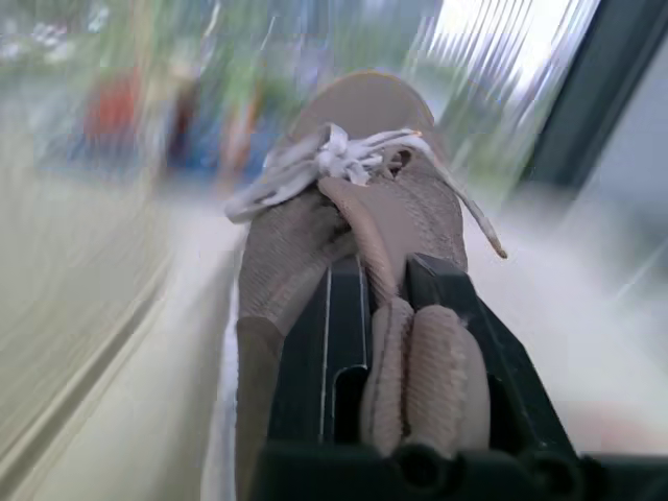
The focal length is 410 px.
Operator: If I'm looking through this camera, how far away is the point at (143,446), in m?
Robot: 0.18 m.
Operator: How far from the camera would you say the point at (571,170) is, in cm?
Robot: 70 cm.
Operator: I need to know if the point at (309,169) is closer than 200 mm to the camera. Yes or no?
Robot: Yes.
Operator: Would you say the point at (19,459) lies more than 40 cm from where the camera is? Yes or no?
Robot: No.
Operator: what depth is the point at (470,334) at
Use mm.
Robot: 64 mm.
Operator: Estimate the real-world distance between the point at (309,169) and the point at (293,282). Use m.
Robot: 0.05 m.
